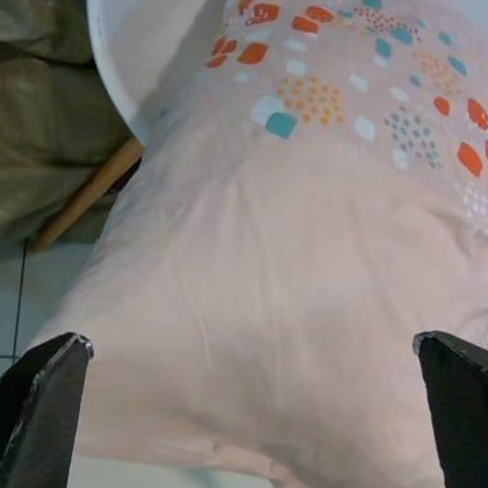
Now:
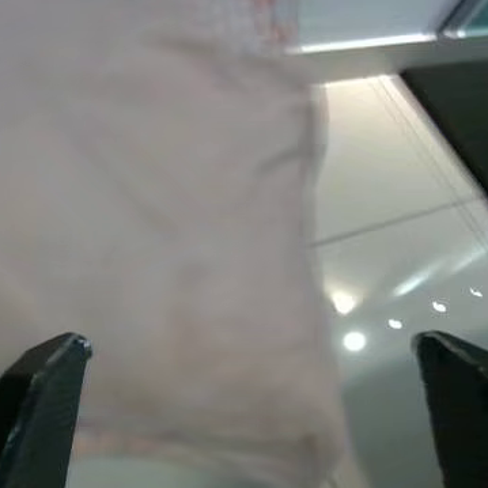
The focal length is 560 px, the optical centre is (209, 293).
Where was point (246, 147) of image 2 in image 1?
[463, 297]
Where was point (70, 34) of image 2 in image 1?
[379, 195]
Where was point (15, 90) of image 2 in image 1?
[342, 221]
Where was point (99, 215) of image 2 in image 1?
[368, 314]
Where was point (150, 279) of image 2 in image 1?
[384, 366]
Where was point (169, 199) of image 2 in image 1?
[410, 317]
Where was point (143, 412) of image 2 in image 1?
[341, 457]
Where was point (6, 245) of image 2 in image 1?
[311, 315]
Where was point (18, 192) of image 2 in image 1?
[327, 285]
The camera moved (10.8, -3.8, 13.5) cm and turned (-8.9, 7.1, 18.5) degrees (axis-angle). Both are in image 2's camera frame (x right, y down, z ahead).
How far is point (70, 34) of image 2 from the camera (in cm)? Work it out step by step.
In image 1: (379, 195)
Lens distortion: small
Corrected for the turn = (379, 195) rotated by (8.9, -7.1, -18.5) degrees = (258, 68)
Parallax in x = 258 - 70 = 188 px
Pixels from centre = 258 - 209 = 49 px
Depth = (focal length * move right - pixels from centre * move ahead) / parallax = (560 * 10.8 - 49 * 13.5) / 188 = (6048 - 661.5) / 188 = 5386.5 / 188 = 28.7 cm
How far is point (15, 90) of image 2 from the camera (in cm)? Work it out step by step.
In image 1: (342, 221)
Lens distortion: small
Corrected for the turn = (342, 221) rotated by (8.9, -7.1, -18.5) degrees = (231, 105)
Parallax in x = 231 - 15 = 216 px
Pixels from centre = 231 - 209 = 22 px
Depth = (focal length * move right - pixels from centre * move ahead) / parallax = (560 * 10.8 - 22 * 13.5) / 216 = (6048 - 297) / 216 = 5751 / 216 = 26.6 cm
